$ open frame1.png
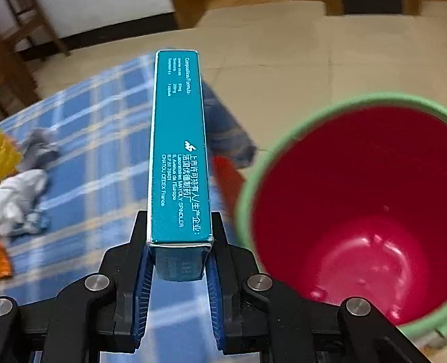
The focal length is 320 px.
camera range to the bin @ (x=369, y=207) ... 44 cm
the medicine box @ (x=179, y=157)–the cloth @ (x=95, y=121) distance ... 31 cm
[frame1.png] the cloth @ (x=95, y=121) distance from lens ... 37 cm
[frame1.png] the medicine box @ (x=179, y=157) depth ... 10 cm
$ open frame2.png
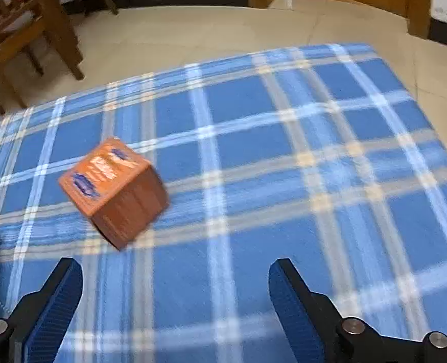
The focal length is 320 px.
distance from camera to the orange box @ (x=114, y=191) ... 17 cm
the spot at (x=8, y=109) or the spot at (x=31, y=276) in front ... the spot at (x=31, y=276)
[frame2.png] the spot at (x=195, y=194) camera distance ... 21 cm
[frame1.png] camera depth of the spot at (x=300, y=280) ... 44 cm
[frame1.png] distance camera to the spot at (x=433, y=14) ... 128 cm
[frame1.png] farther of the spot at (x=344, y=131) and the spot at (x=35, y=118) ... the spot at (x=35, y=118)
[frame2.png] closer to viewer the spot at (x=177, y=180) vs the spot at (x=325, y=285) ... the spot at (x=325, y=285)
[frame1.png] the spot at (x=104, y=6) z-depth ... 178 cm
